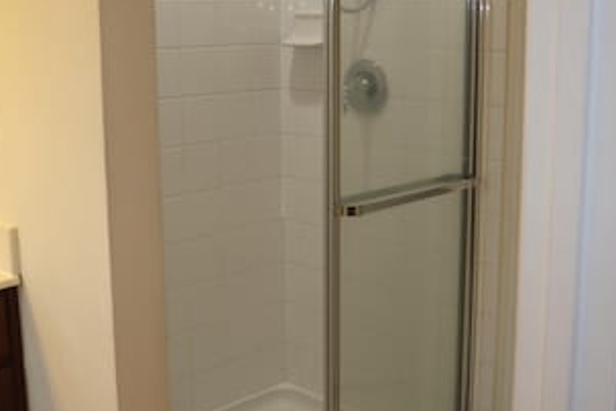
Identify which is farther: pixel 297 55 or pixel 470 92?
pixel 297 55

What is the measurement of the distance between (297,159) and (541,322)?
8.05ft

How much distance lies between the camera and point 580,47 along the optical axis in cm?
84

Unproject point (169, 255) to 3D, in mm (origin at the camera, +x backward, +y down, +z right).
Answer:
(-3094, 183, -510)

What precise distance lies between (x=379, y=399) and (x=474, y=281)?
503 mm

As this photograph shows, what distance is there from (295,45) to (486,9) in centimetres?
81

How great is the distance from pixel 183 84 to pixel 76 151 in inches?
53.7

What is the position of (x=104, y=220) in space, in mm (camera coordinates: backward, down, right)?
(-1653, 30, -402)

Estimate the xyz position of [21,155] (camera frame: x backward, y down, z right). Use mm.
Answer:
(-1883, -113, -647)

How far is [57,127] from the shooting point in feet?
5.71

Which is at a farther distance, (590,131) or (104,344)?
(104,344)

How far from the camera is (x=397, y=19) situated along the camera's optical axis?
103 inches

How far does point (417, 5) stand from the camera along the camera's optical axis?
2637 mm

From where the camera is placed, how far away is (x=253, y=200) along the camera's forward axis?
3.31 meters

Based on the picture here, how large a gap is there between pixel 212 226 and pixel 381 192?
844 mm

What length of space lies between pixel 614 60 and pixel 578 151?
0.32ft

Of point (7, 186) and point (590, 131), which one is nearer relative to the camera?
point (590, 131)

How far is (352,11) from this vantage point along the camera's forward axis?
97.7 inches

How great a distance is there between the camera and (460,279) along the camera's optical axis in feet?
9.34

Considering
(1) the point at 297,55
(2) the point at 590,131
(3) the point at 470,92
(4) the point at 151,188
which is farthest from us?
(1) the point at 297,55

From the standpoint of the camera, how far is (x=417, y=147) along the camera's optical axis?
8.88 ft

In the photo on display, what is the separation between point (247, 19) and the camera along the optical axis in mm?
3154

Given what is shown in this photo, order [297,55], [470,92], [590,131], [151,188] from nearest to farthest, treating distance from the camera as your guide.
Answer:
[590,131] → [151,188] → [470,92] → [297,55]
